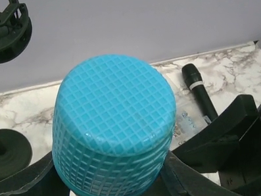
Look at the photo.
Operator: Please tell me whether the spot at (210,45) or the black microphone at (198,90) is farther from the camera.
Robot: The spot at (210,45)
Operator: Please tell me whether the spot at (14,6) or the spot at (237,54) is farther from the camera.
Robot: The spot at (237,54)
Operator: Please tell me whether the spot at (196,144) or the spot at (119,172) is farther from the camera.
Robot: The spot at (196,144)
